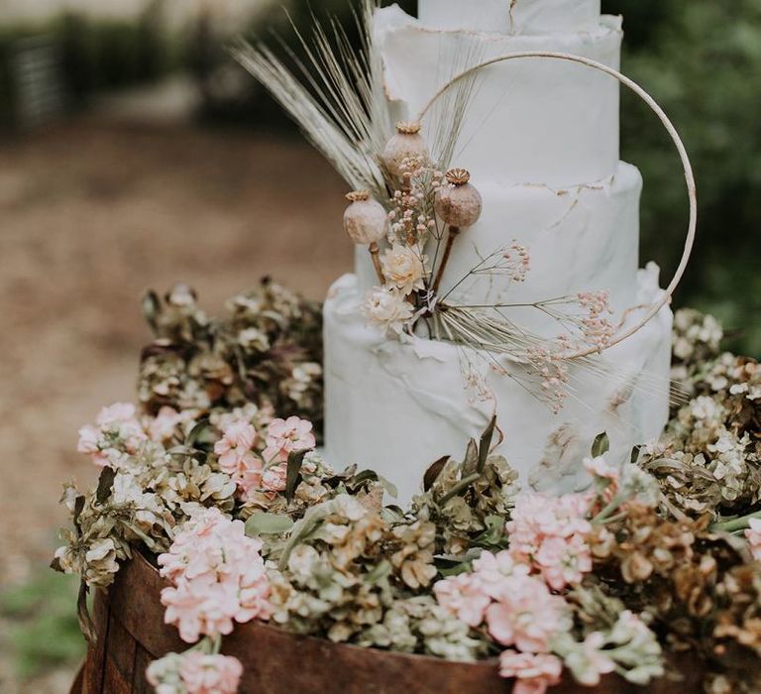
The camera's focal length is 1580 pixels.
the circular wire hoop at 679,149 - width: 19.7 cm
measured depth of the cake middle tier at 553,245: 120.2 cm
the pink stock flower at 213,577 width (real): 7.3 cm
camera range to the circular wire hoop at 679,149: 113.9 cm
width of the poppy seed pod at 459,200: 3.3 cm
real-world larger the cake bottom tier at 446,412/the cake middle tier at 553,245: the cake bottom tier
